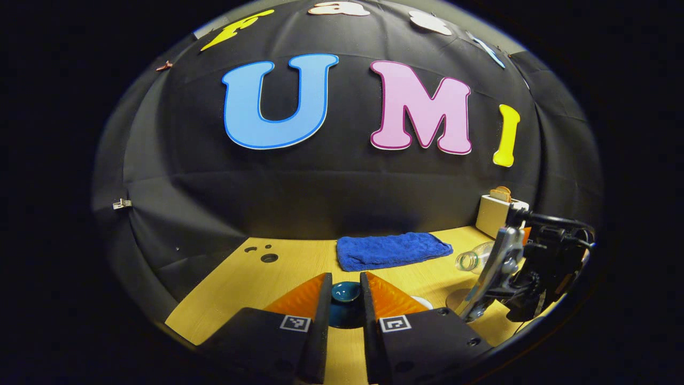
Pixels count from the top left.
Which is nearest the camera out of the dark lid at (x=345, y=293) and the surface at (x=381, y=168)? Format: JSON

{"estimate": "dark lid at (x=345, y=293)"}

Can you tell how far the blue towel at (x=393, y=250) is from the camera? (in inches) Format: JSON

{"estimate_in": 18.7}

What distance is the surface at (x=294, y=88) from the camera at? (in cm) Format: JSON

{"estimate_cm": 33.6}

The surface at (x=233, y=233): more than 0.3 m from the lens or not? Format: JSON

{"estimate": true}

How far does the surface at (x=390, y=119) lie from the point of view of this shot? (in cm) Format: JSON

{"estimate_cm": 39.7}

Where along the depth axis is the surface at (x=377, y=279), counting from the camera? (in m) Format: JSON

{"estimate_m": 0.126}

